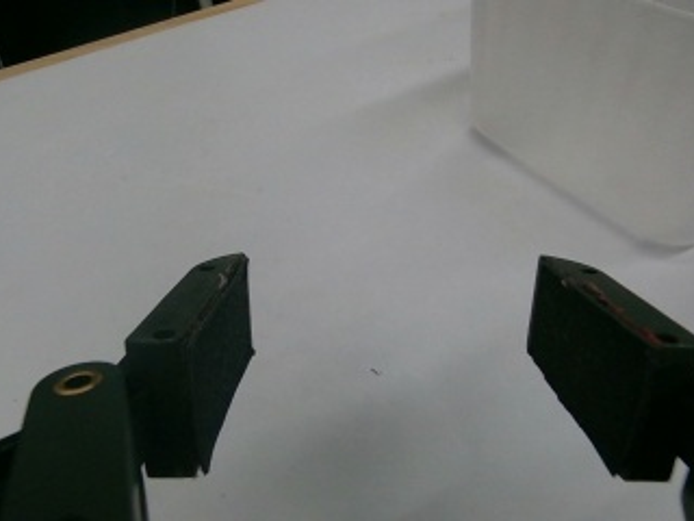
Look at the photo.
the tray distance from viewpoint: 0.18 meters
